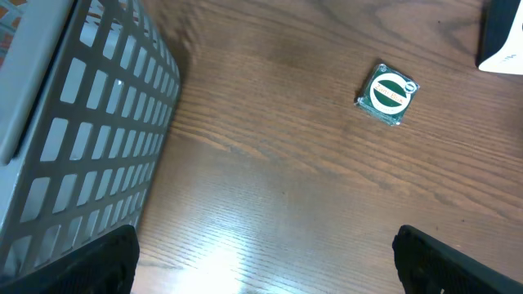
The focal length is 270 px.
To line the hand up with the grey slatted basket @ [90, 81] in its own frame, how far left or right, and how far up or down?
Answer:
Left: 112 mm, up: 36 mm
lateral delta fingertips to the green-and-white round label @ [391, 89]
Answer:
Right: 172 mm
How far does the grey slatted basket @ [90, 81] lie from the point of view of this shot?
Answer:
171 mm
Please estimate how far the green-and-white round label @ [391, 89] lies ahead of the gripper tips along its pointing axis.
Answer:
286 mm
